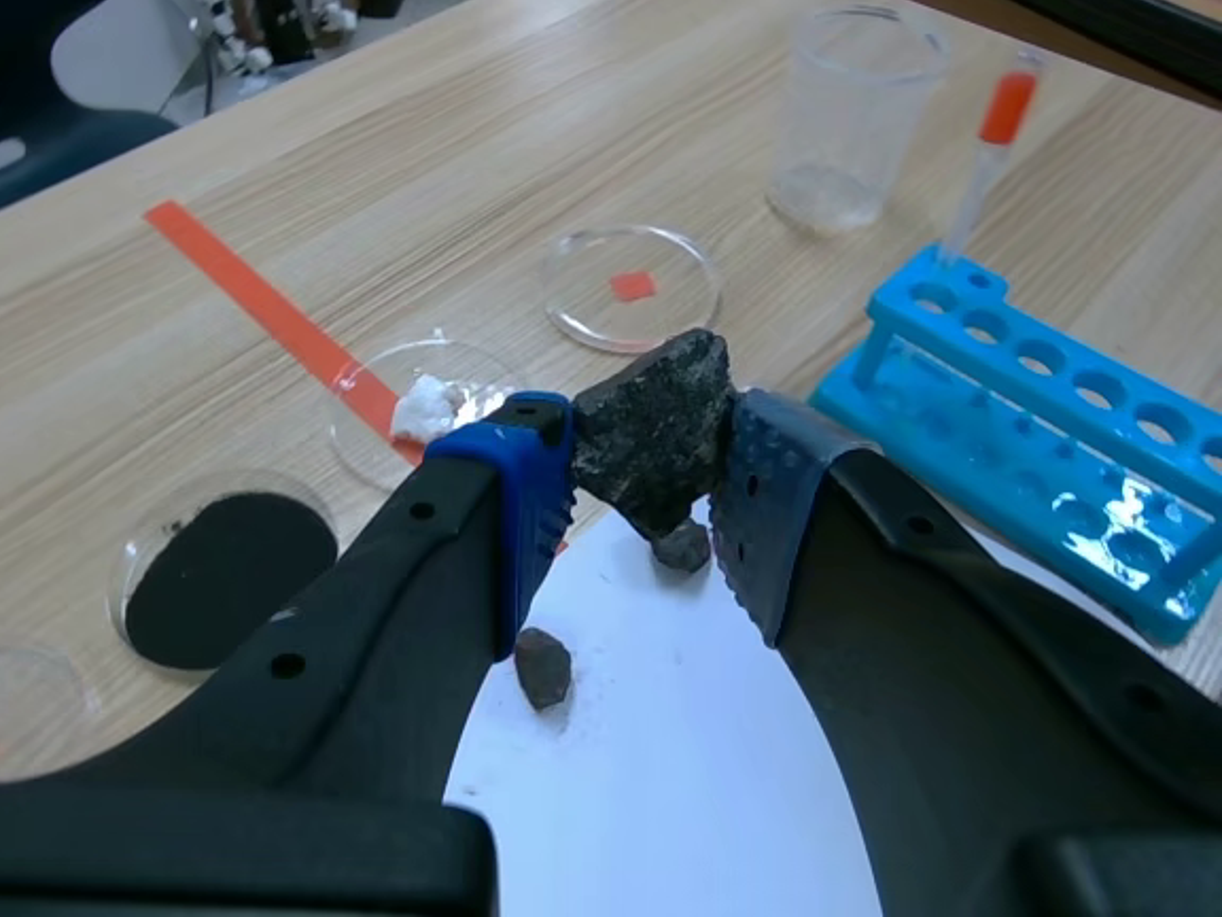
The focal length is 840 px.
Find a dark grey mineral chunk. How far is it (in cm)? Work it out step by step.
Position in the image: (654, 423)
Edge pixels: (585, 487), (733, 397)
Span in the image = √((733 − 585)² + (487 − 397)²) = 173 px
True span ≈ 2.7 cm
Depth = focal length × true span / span in the image = 840 × 2.7 / 173 = 13.1 cm
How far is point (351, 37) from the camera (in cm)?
200.2
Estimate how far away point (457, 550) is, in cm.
9.9
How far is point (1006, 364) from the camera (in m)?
0.304
